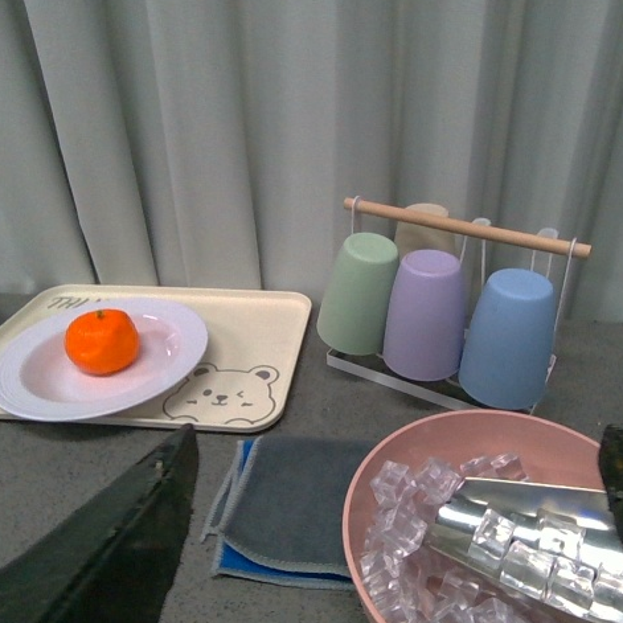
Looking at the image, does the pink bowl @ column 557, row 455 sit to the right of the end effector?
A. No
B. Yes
B
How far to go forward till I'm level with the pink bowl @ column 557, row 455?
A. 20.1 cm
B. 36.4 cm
A
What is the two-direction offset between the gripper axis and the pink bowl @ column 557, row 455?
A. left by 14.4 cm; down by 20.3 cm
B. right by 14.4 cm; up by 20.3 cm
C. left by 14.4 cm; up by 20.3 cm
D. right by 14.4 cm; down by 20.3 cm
D
